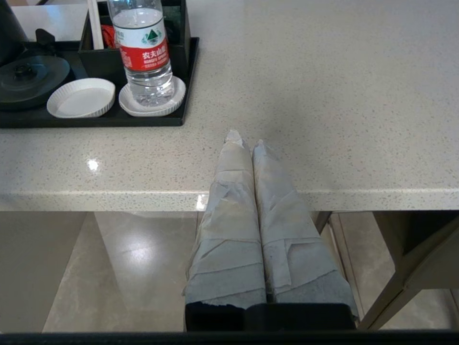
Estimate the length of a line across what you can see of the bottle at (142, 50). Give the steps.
Real size ~ 5.5 cm
Edge pixels: (121, 54), (167, 47)
Size in pixels = sqrt((167 - 121)**2 + (54 - 47)**2) = 47 px
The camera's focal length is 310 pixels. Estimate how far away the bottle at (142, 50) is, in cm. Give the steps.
Distance from the camera = focal length * real size / size in pixels = 310 * 5.5 / 47 = 36.3 cm
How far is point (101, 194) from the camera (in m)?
0.316
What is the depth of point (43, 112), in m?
0.403
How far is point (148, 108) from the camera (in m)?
0.397
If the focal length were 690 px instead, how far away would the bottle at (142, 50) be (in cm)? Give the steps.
Distance from the camera = focal length * real size / size in pixels = 690 * 5.5 / 47 = 80.7 cm
